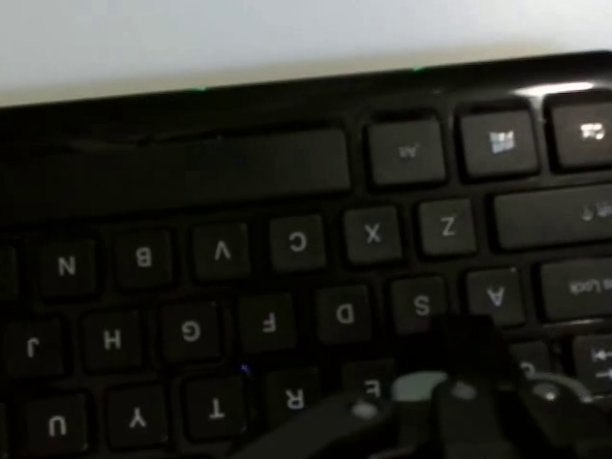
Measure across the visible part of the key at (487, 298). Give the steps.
Physical size ≈ 1.4 cm
Endpoints: (467, 301), (522, 295)
Size in the image = √((522 − 467)² + (301 − 295)²) = 55 px
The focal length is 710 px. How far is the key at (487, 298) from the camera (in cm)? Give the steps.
Depth = focal length × physical size ÷ size in the image = 710 × 1.4 ÷ 55 = 18.1 cm
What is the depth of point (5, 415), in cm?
17.0
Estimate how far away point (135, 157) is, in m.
0.178
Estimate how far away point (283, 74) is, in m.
0.197
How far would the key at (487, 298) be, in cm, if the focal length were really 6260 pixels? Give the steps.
Depth = focal length × physical size ÷ size in the image = 6260 × 1.4 ÷ 55 = 159.3 cm
